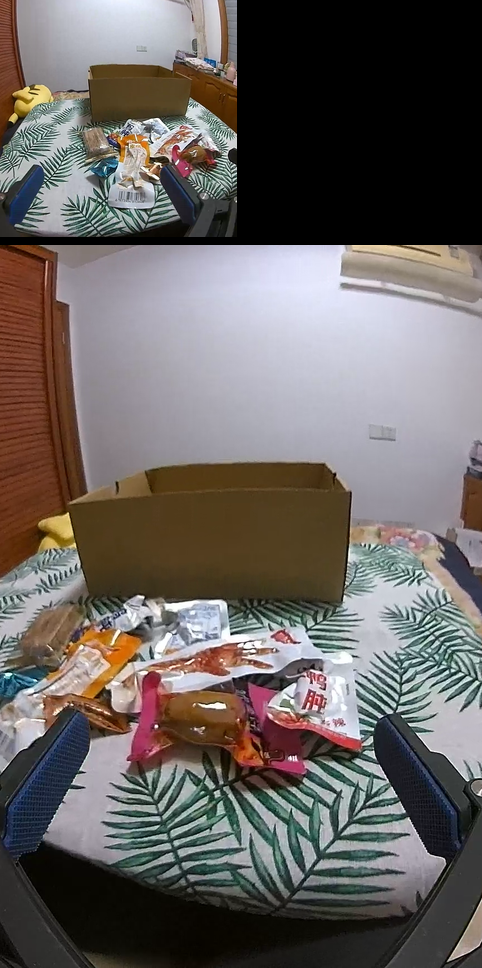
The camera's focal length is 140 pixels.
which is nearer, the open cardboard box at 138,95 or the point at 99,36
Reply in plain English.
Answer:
The nearer one is the open cardboard box at 138,95.
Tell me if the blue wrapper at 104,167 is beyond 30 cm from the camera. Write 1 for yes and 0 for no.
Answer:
0
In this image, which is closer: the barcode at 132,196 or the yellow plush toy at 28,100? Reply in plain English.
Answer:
That's the barcode.
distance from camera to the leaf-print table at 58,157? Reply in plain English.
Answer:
Close to 26 cm.
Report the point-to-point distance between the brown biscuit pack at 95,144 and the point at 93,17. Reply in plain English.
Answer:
It's about 203 cm.
